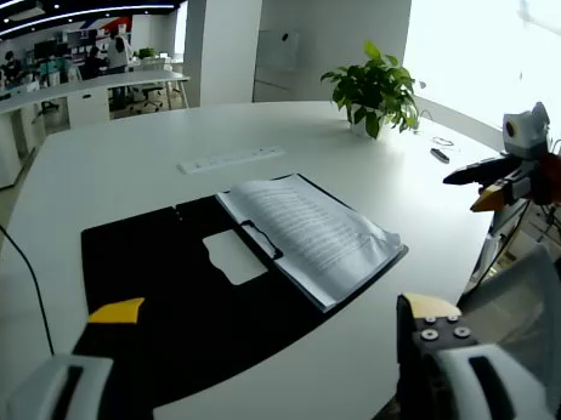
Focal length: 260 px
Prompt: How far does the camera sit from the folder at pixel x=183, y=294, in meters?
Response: ~0.302 meters.

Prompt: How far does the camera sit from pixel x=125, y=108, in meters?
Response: ~3.526 meters.

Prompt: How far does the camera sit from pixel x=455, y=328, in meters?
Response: ~0.070 meters.

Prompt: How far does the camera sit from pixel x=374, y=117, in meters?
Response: ~0.830 meters.

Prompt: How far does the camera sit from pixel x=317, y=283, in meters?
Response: ~0.337 meters.

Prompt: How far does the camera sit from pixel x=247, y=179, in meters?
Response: ~0.564 meters.

